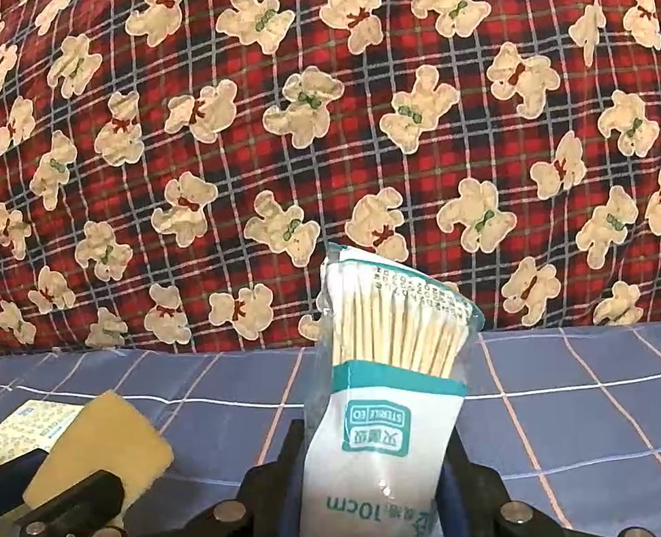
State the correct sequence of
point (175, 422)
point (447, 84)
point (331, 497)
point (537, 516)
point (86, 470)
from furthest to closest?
point (447, 84), point (175, 422), point (86, 470), point (331, 497), point (537, 516)

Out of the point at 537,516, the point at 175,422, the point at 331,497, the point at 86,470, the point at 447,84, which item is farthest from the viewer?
the point at 447,84

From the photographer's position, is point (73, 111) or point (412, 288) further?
point (73, 111)

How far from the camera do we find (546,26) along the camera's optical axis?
1.021 feet

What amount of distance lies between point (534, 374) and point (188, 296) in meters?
0.345

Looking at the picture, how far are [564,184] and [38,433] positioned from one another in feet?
1.553

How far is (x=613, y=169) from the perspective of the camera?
1.138 feet

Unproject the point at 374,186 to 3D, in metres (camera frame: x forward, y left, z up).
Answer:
(0.384, -0.040, 0.077)

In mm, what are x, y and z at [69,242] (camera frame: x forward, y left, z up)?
(404, 292, 38)

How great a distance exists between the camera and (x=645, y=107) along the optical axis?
0.323 m

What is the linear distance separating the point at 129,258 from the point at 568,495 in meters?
0.438

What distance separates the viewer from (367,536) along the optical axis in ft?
0.275

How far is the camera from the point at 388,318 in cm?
12.6

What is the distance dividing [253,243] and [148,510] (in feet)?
0.866

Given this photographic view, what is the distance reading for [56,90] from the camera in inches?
13.78

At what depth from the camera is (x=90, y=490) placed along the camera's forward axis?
4.50 inches

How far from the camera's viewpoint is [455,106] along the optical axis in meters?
0.354

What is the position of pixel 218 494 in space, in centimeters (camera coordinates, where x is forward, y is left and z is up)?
(22.5, 7.2, -13.7)

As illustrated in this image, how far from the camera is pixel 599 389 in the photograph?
0.278 meters

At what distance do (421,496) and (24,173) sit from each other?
1.643 feet

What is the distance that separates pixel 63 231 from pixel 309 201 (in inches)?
10.99

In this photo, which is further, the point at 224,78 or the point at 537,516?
the point at 224,78
